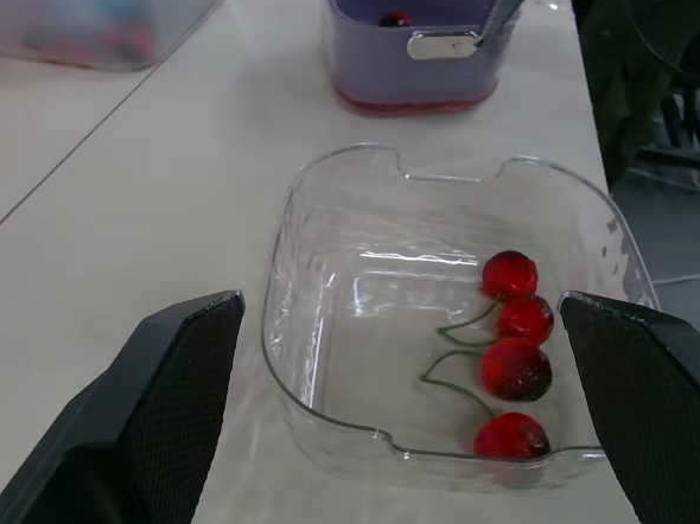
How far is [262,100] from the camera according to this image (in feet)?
1.308

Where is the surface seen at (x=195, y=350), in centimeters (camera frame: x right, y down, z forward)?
(-2.5, 1.4, 7.4)

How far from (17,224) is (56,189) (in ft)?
0.119

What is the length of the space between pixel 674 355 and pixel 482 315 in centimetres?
19.8

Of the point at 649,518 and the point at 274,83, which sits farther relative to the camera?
the point at 274,83

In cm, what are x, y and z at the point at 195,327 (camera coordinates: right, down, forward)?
(-2.5, 1.1, 7.5)

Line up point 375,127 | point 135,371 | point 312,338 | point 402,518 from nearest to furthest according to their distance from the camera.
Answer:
1. point 135,371
2. point 402,518
3. point 312,338
4. point 375,127

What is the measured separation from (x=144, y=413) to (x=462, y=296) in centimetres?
23.3

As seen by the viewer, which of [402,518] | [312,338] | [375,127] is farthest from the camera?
[375,127]

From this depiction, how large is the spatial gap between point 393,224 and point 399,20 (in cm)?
23.7

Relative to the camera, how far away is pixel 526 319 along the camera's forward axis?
0.771 feet

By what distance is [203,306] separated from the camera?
0.084 metres

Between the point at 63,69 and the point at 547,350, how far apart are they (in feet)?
1.485

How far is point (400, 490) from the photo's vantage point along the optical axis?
20.3 centimetres

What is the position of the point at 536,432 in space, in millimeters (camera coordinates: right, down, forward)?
(81, 74, 199)

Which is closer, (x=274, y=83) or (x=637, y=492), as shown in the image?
(x=637, y=492)

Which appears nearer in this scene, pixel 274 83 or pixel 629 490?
pixel 629 490

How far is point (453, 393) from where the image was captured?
0.768 feet

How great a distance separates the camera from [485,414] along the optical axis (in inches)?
8.92

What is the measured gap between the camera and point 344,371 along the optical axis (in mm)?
240

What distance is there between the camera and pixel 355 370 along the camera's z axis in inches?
9.46

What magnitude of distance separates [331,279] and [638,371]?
21.3cm

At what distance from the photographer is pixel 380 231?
0.984ft
